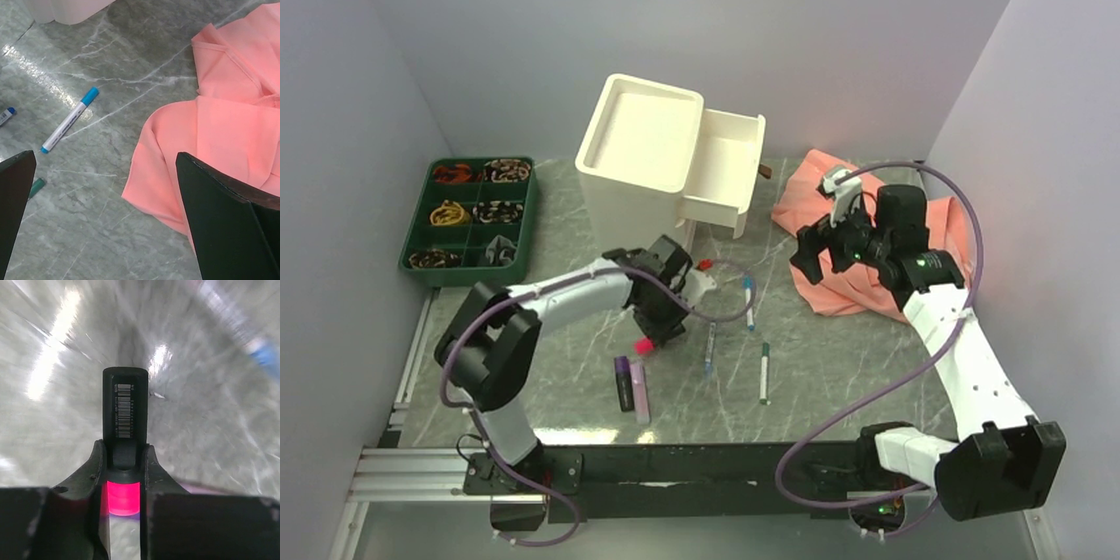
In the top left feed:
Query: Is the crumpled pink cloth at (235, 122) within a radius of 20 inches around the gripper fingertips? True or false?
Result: True
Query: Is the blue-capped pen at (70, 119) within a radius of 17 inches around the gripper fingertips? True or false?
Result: True
